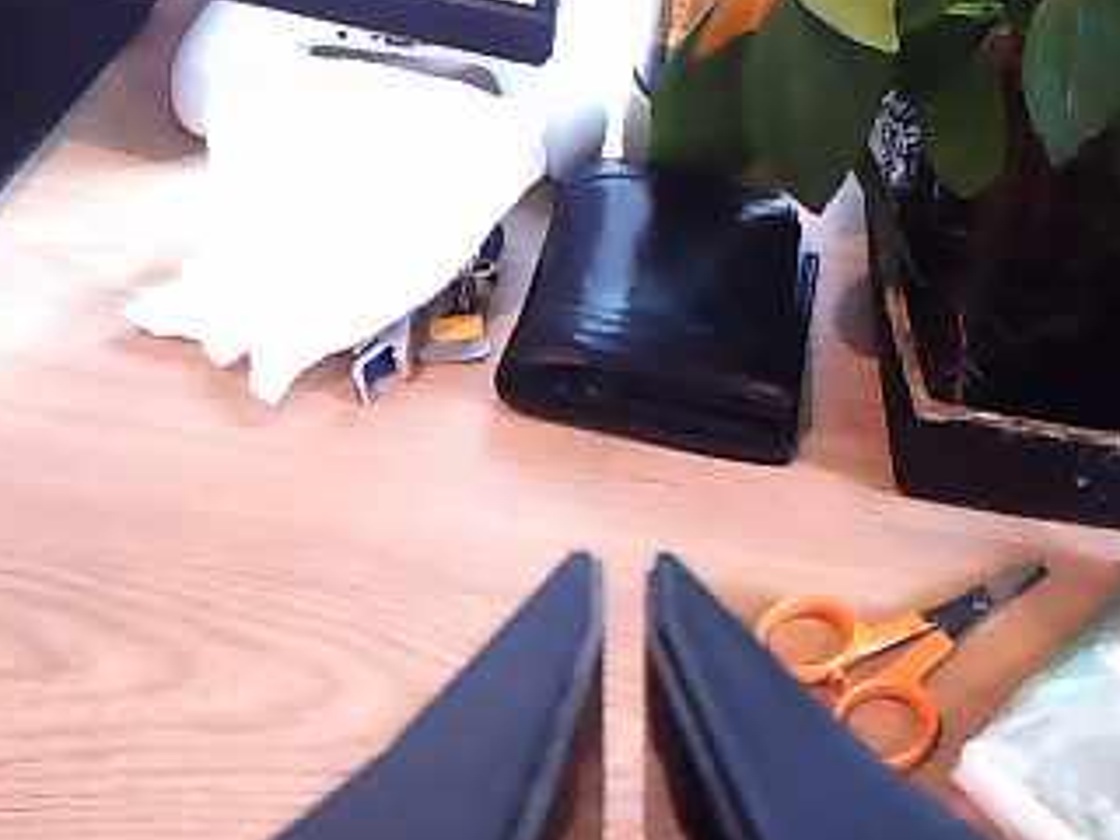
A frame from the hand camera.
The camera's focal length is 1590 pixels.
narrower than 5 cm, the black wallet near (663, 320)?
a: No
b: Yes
a
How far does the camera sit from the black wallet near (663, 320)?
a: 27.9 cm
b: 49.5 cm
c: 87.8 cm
b
